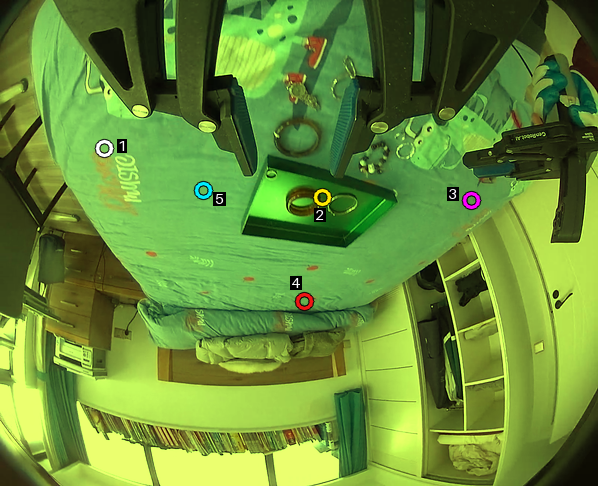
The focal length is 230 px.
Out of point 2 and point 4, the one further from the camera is point 4.
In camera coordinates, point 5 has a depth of 44.2 centimetres.
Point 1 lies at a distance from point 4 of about 113.5 centimetres.
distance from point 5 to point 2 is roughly 25.3 centimetres
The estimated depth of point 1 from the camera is 29.8 centimetres.
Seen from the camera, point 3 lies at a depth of 55.4 centimetres.
